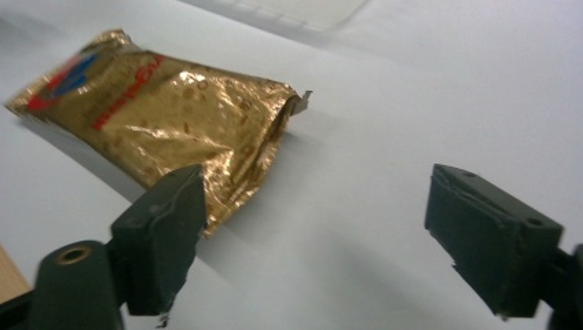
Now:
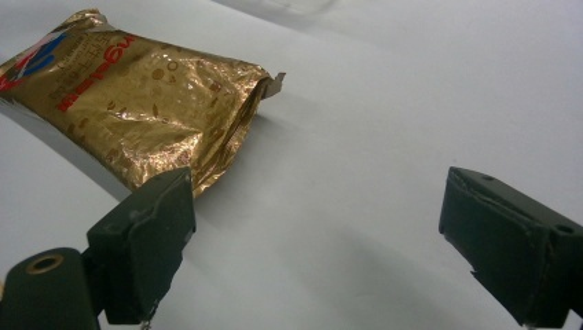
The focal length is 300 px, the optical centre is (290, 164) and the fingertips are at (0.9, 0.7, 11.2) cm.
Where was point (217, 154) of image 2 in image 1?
[249, 171]
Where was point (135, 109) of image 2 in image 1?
[167, 127]
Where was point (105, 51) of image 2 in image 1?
[136, 71]
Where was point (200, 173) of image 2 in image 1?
[232, 190]
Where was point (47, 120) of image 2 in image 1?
[82, 139]
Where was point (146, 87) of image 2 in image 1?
[177, 106]
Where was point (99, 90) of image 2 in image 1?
[132, 109]
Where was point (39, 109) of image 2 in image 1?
[73, 128]
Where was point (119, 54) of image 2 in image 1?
[149, 74]
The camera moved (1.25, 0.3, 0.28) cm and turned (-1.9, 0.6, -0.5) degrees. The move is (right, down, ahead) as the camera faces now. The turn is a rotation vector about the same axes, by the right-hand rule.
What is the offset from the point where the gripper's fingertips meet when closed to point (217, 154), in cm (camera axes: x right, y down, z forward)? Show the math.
Same point in image 1: (249, 171)
Lens distortion: small
With the camera's turn undone = (249, 171) rotated by (1.9, -0.6, 0.5) degrees = (246, 161)
Disparity in x = 246 - 217 = 29 px
Pixels from centre = 246 - 290 = -44 px
Depth = (focal length * move right - pixels from centre * move ahead) / disparity = (300 * 1.25 - (-44) * 0.28) / 29 = (375 - (-12.32)) / 29 = 387.32 / 29 = 13.4 cm
Right of the camera = (x - centre x) * depth / focal length = (217 - 290) * 13.4 / 300 = -3.3 cm
Down from the camera = (y - centre y) * depth / focal length = (154 - 164) * 13.4 / 300 = -0.4 cm
Offset = (right, down, depth) - fingertips = (-3.3, -0.4, 13.4) - (0.9, 0.7, 11.2) = (-4.2, -1.1, 2.2) cm
Between the fingers? no
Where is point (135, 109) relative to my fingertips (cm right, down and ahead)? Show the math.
Same point in image 1: (167, 127)
Lens distortion: small
With the camera's turn undone = (167, 127) rotated by (1.9, -0.6, 0.5) degrees = (163, 116)
Disparity in x = 163 - 135 = 28 px
Pixels from centre = 163 - 290 = -127 px
Depth = (focal length * move right - pixels from centre * move ahead) / disparity = (300 * 1.25 - (-127) * 0.28) / 28 = (375 - (-35.56)) / 28 = 410.56 / 28 = 14.7 cm
Right of the camera = (x - centre x) * depth / focal length = (135 - 290) * 14.7 / 300 = -7.6 cm
Down from the camera = (y - centre y) * depth / focal length = (109 - 164) * 14.7 / 300 = -2.7 cm
Offset = (right, down, depth) - fingertips = (-7.6, -2.7, 14.7) - (0.9, 0.7, 11.2) = (-8.5, -3.4, 3.5) cm
Between the fingers? no
